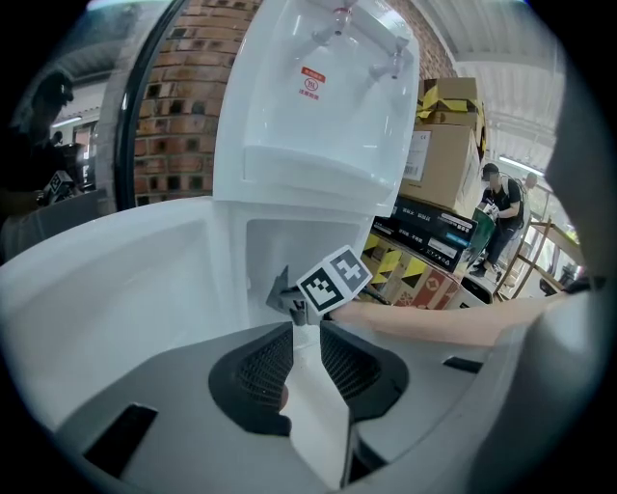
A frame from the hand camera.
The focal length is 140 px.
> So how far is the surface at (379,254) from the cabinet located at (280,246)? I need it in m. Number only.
0.312
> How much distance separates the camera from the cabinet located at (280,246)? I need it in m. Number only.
0.383
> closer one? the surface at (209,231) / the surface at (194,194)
surface at (209,231)
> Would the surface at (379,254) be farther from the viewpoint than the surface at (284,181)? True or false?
true
